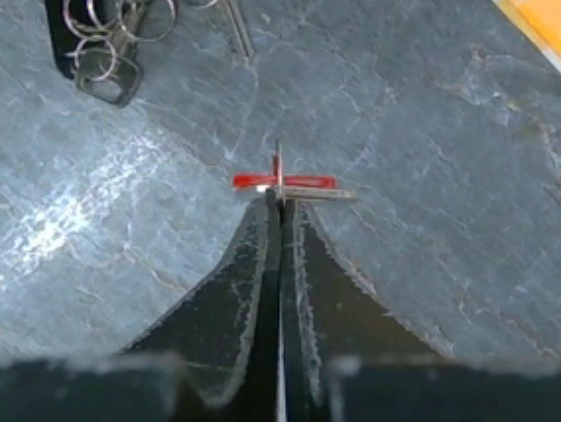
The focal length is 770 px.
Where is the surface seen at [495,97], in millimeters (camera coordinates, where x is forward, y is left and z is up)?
(288, -82, 43)

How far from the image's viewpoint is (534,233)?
11.15 inches

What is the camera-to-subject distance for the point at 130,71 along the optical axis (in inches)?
12.00

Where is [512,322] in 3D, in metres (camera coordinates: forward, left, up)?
(0.282, -0.084, -0.039)

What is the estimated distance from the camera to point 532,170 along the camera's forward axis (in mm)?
285

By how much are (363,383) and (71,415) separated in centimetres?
1.3

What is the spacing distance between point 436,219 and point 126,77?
0.133 meters

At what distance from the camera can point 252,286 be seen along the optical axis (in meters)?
0.103

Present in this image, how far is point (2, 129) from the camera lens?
30.9 cm

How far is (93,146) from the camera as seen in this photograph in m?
0.304

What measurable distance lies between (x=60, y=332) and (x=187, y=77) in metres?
0.109

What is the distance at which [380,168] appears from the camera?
29.1 centimetres

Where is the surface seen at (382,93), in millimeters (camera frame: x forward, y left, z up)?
(293, -39, 45)

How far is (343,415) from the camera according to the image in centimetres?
3.6

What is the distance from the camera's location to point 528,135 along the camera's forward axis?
0.937 ft
